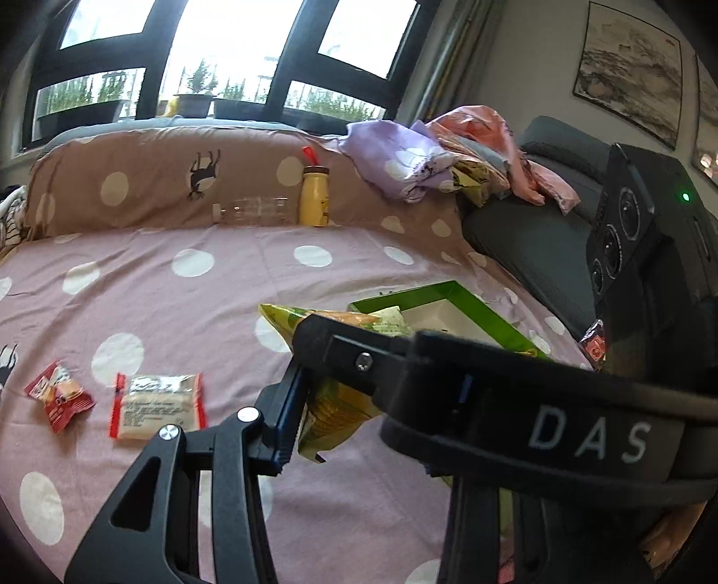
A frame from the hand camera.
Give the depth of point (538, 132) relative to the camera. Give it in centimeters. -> About 83 cm
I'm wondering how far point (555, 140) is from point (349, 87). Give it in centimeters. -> About 99 cm
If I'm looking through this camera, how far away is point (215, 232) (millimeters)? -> About 445 mm
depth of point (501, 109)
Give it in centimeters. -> About 104 cm
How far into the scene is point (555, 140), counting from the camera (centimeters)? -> About 76 cm
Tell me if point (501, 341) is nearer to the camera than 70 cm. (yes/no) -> Yes
